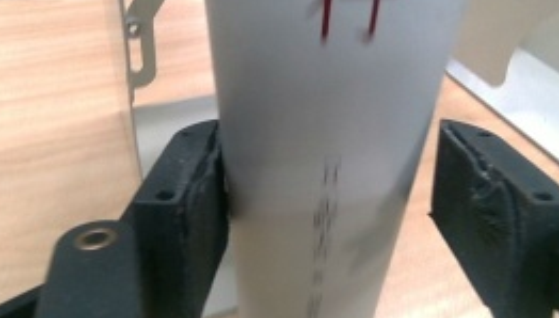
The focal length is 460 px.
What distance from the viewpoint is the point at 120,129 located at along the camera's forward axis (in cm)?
25.1

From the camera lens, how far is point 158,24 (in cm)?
33.6

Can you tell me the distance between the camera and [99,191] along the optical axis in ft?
0.720

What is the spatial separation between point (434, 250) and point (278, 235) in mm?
151

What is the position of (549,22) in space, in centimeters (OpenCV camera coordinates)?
(19.7, -10.0, 33.0)

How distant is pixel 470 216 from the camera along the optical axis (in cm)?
8.5

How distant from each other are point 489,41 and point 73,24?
277 mm

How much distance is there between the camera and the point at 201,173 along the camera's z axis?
8.0cm

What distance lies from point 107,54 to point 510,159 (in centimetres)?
27.7

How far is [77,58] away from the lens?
294 millimetres

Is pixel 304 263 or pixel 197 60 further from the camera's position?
pixel 197 60

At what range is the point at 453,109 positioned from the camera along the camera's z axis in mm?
294

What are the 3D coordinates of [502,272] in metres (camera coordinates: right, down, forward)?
(0.036, 0.018, 0.075)

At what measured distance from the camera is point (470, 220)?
8.5 centimetres

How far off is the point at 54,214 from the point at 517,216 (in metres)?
0.194

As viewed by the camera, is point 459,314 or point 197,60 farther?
point 197,60

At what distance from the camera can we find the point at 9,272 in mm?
187

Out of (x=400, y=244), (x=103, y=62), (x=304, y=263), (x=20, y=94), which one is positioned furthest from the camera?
(x=103, y=62)

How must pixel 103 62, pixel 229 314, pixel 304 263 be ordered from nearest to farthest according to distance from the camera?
pixel 304 263
pixel 229 314
pixel 103 62

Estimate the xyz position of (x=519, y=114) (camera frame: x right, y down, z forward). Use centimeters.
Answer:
(15.4, -2.9, 29.4)

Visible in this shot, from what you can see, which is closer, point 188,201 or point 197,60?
point 188,201

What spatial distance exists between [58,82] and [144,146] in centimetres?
8.1

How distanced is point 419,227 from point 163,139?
0.450 ft
